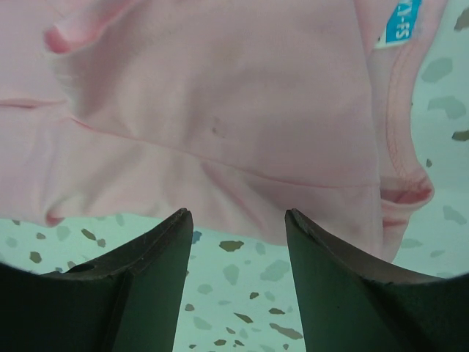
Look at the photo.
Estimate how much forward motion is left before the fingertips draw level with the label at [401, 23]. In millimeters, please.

65 mm.

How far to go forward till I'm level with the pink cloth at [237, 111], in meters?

0.054 m.

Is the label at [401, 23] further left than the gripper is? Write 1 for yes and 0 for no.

0

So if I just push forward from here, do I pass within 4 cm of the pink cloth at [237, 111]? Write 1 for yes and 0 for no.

1

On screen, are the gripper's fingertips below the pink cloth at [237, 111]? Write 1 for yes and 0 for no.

1.

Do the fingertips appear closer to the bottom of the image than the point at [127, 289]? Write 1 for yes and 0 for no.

0.

